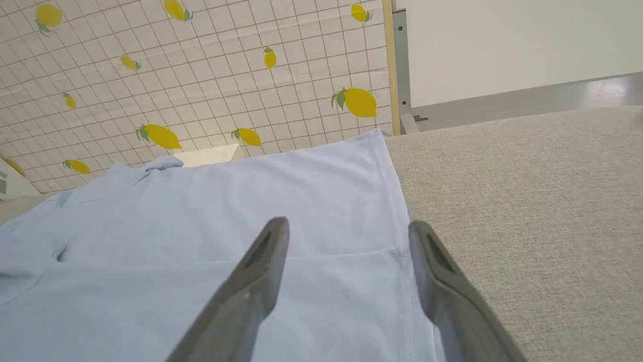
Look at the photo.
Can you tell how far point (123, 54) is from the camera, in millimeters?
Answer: Close to 826 millimeters.
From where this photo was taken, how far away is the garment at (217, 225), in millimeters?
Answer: Maybe 301 millimeters.
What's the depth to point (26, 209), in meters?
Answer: I'd estimate 0.448 meters.
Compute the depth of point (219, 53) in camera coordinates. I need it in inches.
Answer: The camera is 31.8 inches from point (219, 53).
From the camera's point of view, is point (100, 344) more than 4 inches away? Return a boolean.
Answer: True
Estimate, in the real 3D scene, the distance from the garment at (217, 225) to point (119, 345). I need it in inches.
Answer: About 4.7 inches.
